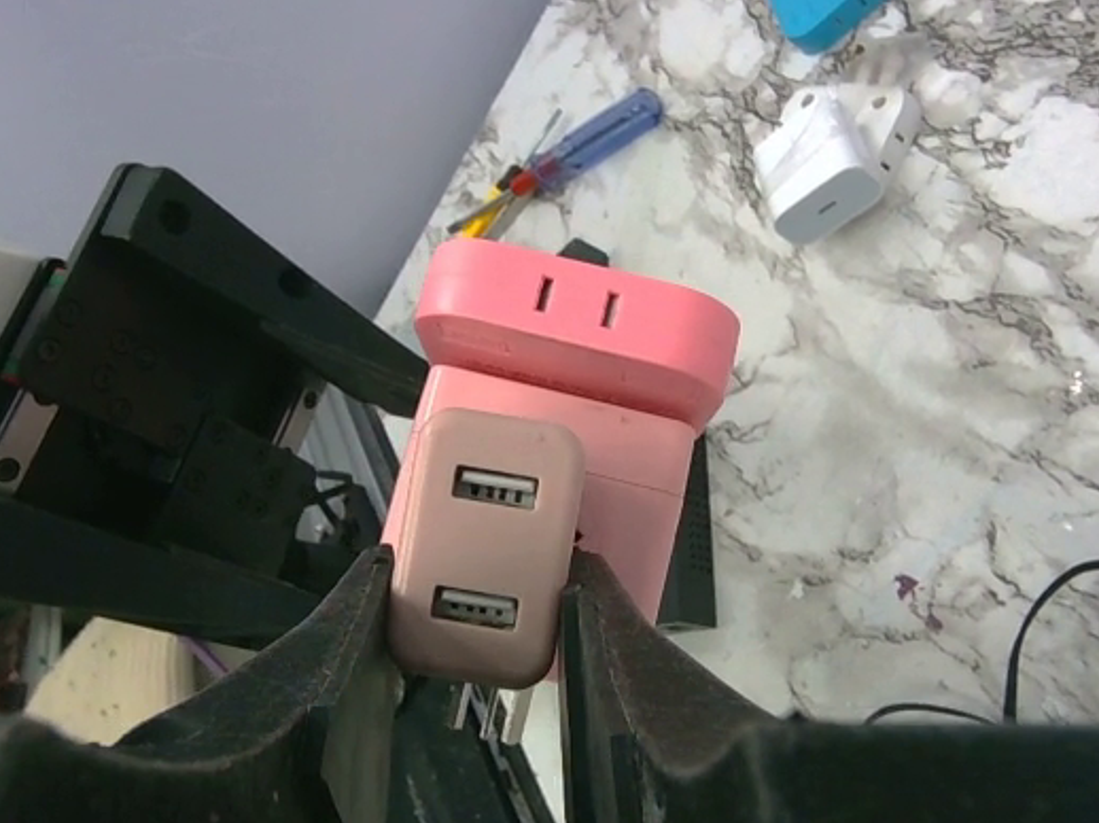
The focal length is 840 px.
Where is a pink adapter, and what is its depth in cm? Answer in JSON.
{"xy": [614, 357], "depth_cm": 16.3}
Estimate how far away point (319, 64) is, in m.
0.652
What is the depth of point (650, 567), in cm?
17.6
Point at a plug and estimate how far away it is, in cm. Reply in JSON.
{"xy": [495, 480], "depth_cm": 12.6}
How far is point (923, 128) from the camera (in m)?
0.346
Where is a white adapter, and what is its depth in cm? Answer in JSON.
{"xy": [841, 145], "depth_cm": 32.5}
